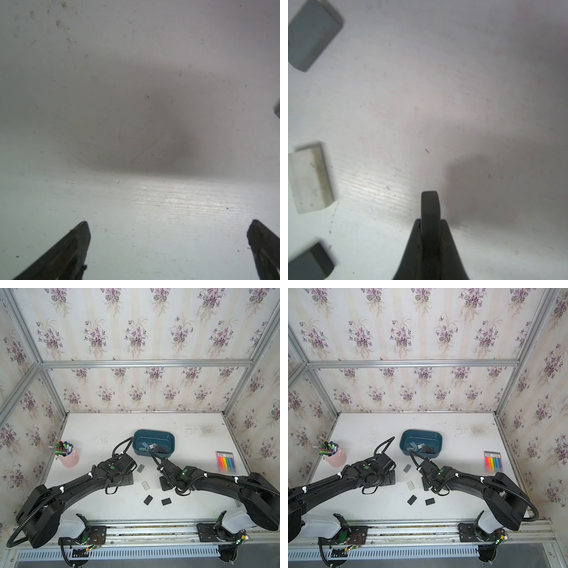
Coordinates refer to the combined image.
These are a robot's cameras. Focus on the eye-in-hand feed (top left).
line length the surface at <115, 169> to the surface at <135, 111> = 53 millimeters
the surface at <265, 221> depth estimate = 136 millimeters
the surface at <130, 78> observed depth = 143 millimeters
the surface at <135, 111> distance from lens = 146 millimeters
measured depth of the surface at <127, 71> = 143 millimeters
